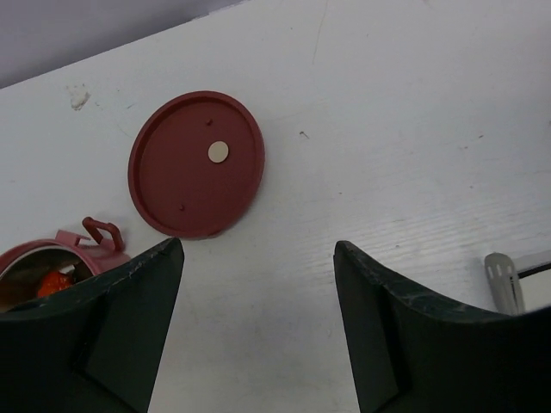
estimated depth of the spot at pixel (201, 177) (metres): 0.325
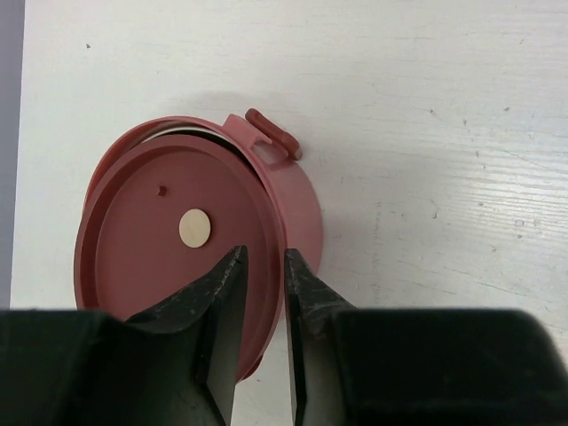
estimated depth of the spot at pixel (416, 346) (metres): 0.032
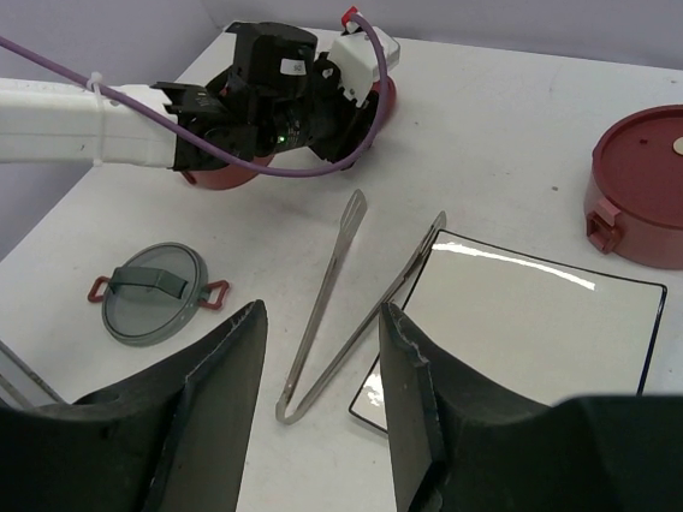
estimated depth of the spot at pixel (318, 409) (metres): 0.463
